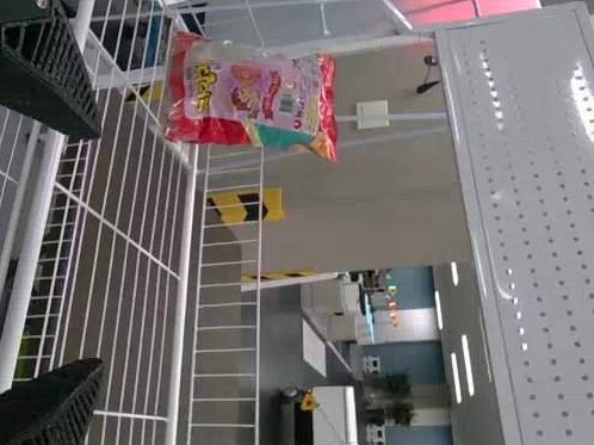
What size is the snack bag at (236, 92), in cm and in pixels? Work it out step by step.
Actual size ≈ 20.5 cm
Opposite edges: (170, 84), (333, 106)
Size in the image = √((333 - 170)² + (106 - 84)²) = 164 px
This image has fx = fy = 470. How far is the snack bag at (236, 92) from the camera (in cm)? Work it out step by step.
Distance = focal length · actual size / size in the image = 470 · 20.5 / 164 = 58.8 cm
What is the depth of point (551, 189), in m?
0.53
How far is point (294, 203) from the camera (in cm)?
176.6
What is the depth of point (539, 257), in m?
0.50
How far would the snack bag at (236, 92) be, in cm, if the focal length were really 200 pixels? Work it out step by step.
Distance = focal length · actual size / size in the image = 200 · 20.5 / 164 = 25.0 cm
